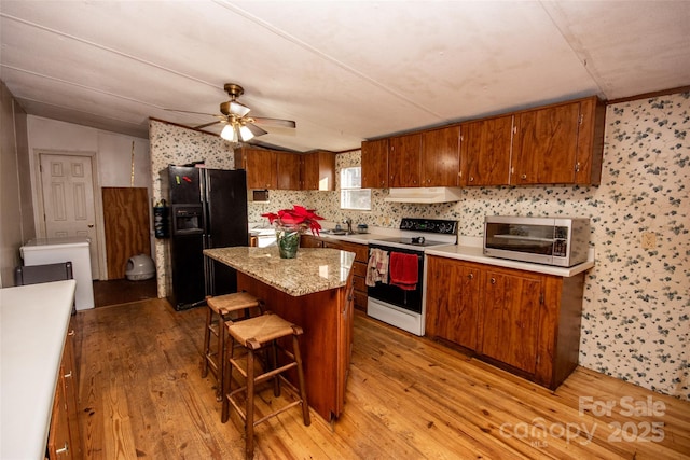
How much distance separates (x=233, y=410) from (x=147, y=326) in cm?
199

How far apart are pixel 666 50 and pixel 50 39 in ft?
12.8

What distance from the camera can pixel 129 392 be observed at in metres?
2.26

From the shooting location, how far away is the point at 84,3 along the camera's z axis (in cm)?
176

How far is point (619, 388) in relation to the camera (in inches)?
93.9

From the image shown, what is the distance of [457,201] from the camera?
348 centimetres

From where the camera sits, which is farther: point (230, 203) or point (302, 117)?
point (230, 203)

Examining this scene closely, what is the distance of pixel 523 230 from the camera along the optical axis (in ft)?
8.17

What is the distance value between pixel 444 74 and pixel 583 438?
2450 millimetres

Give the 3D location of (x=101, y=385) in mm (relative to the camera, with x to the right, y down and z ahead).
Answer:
(-1833, 1171, 2348)

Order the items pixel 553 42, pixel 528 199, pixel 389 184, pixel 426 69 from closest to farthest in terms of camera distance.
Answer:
pixel 553 42 < pixel 426 69 < pixel 528 199 < pixel 389 184

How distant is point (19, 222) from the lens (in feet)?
12.1

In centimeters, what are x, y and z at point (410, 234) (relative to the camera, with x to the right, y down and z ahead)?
(83, 6, 398)

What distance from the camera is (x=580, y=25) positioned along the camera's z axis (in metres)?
1.53

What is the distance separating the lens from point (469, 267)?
275 centimetres

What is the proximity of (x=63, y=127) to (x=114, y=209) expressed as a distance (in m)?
1.41

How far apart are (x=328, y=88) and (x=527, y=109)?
1642 mm

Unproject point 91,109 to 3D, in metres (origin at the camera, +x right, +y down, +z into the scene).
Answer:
(-3.23, -1.53, 3.96)

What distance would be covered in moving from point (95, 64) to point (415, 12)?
2.66 m

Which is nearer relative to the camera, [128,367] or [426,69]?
[426,69]

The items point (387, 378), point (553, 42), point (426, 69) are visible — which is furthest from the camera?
point (387, 378)

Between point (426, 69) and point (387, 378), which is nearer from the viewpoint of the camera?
point (426, 69)

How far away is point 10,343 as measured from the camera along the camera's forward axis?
1097 millimetres
